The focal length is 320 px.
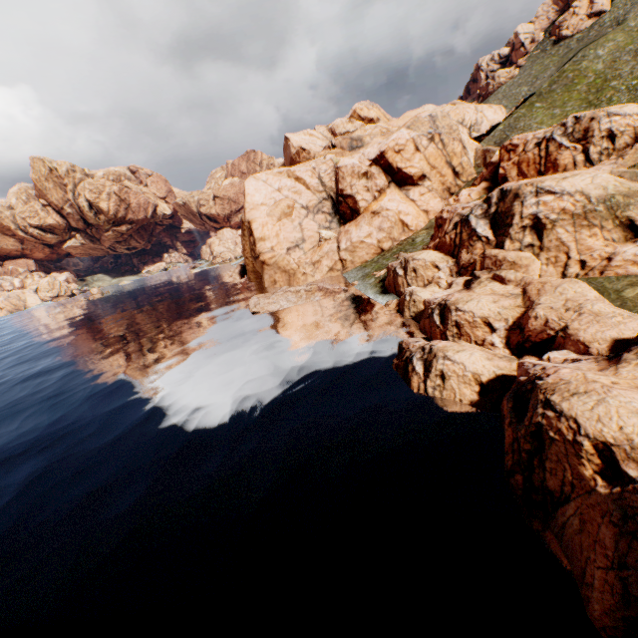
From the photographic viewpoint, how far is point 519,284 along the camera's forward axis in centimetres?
2227

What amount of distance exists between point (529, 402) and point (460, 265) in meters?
19.4

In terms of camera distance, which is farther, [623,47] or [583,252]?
[623,47]

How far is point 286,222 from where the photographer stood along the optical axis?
59969mm

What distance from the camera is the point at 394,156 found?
56469 millimetres

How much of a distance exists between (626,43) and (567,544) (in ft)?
328

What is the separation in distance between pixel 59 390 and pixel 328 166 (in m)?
55.2

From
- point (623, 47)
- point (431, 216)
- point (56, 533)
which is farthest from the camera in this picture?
point (623, 47)

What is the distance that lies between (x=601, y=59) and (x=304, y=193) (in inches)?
2638

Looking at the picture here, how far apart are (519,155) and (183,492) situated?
58060 mm

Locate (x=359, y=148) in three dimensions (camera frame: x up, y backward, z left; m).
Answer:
(34.63, -64.62, -8.18)

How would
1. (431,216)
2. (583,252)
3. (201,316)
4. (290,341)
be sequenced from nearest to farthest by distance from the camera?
(583,252)
(290,341)
(201,316)
(431,216)

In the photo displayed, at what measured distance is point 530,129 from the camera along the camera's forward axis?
6156 centimetres

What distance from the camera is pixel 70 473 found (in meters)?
18.3

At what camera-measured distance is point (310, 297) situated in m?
41.6

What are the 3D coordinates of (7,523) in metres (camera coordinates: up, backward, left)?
(-9.99, -15.55, 15.19)

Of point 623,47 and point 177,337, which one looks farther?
point 623,47

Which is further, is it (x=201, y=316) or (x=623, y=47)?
(x=623, y=47)

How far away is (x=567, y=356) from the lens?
49.6 ft

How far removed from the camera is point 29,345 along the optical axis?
5297 cm

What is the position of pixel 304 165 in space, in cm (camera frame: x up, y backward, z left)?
(3063, -6384, 289)

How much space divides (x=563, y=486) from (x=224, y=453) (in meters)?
14.7

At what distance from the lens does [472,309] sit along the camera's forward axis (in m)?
20.7
